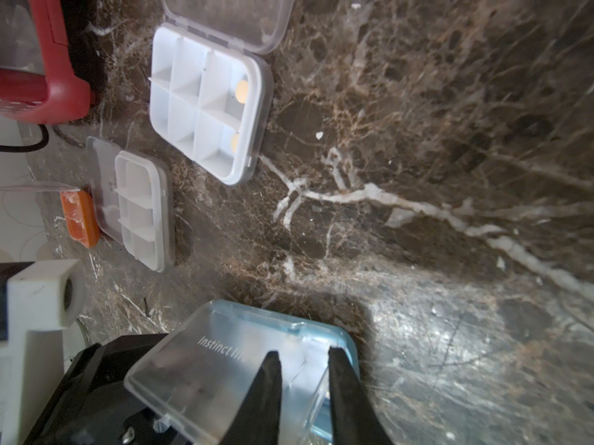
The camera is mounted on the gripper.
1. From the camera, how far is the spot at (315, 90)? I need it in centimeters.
about 12.4 cm
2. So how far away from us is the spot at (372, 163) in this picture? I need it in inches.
about 4.6 in
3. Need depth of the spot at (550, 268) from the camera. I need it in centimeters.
about 8.8 cm
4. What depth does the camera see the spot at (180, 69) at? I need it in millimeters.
about 151 mm
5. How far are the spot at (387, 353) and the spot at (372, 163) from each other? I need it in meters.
about 0.094 m
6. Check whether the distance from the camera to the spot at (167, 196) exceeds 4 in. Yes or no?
yes
